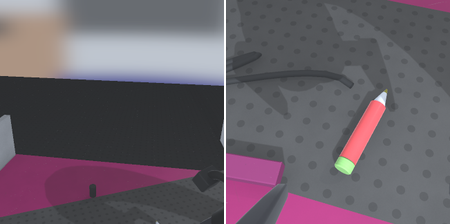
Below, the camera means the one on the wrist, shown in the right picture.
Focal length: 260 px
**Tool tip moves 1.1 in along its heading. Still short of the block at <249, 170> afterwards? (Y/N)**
Y

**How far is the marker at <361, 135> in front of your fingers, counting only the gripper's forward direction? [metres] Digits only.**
0.077

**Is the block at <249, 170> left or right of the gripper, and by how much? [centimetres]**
left: 8.9

